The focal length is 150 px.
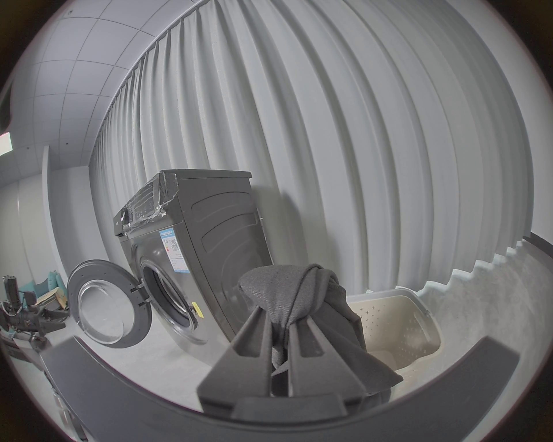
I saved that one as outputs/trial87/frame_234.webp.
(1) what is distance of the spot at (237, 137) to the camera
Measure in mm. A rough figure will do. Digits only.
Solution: 741
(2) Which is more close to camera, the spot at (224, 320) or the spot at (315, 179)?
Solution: spot at (224, 320)
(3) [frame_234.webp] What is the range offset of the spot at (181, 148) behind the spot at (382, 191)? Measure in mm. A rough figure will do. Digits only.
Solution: 323
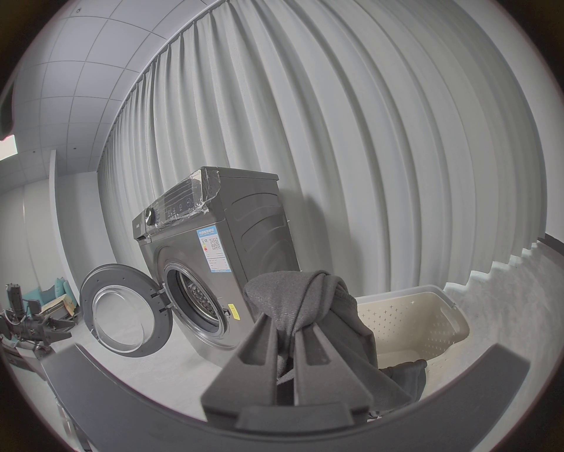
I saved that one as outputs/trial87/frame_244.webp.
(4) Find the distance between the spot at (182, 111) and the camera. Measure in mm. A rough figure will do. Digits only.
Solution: 879
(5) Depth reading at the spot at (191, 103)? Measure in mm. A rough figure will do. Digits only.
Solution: 890
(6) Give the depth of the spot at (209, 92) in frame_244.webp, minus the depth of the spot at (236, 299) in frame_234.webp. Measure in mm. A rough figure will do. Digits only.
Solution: 404
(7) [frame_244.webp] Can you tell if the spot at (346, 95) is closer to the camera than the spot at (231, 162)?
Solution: Yep.
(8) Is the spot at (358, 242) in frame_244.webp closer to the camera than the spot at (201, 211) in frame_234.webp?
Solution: Nope.
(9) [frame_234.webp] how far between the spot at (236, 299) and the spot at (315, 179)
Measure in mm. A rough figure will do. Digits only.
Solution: 649
